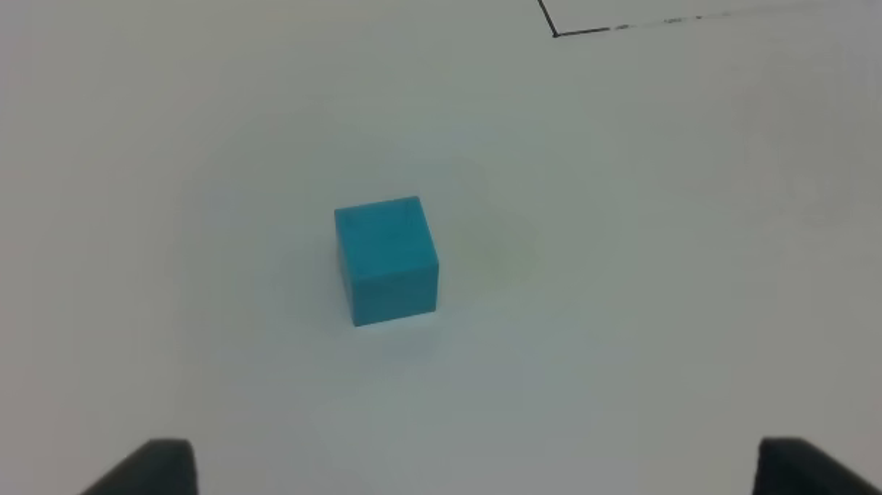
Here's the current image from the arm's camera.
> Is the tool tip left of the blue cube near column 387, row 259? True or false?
false
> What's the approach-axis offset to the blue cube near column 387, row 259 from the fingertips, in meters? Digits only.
0.241
